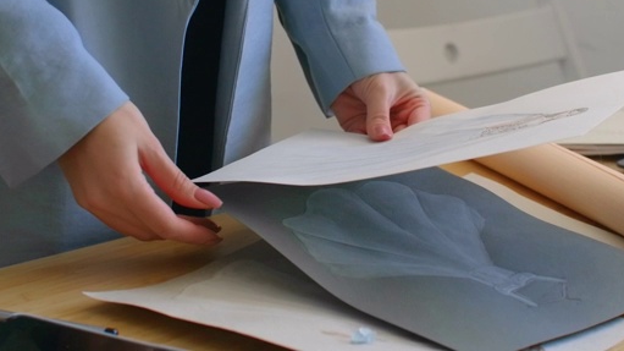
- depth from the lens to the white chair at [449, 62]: 2.1 metres.
